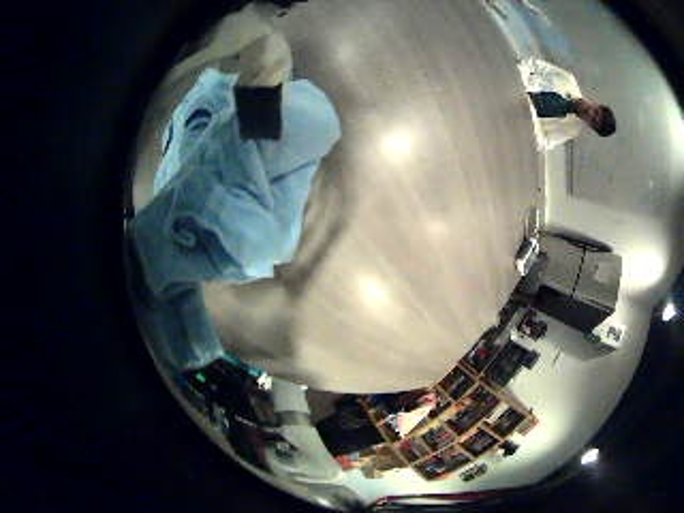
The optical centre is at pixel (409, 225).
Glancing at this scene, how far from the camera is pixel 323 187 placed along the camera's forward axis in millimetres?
182

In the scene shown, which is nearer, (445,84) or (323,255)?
(323,255)

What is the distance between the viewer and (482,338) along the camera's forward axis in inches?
65.89

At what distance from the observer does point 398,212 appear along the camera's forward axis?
252mm

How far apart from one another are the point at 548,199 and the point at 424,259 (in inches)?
85.15

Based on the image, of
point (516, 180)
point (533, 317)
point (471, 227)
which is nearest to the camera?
point (471, 227)

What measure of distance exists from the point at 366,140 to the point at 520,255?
731mm

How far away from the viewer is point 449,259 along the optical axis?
0.351 metres

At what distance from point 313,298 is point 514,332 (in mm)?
2241

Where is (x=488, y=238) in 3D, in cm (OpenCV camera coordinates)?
(22.4, 3.6, 43.3)

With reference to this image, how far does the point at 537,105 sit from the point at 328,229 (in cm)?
123.8

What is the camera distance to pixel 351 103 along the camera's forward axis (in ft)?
0.571

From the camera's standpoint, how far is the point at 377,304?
0.875 ft

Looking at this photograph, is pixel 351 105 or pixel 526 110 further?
pixel 526 110

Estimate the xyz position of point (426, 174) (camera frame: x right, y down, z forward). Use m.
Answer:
(0.027, -0.088, 0.266)

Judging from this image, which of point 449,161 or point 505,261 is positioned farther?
point 505,261

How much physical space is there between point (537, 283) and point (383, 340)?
1.498 metres

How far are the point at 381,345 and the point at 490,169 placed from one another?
1.611 feet

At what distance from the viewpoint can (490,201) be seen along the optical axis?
0.400 meters

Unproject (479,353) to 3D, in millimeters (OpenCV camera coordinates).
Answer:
(862, 1591, 1557)

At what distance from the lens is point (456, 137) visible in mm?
288

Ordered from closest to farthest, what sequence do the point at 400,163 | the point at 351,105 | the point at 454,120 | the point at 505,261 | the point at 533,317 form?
the point at 351,105 < the point at 400,163 < the point at 454,120 < the point at 505,261 < the point at 533,317

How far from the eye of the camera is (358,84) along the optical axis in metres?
0.170
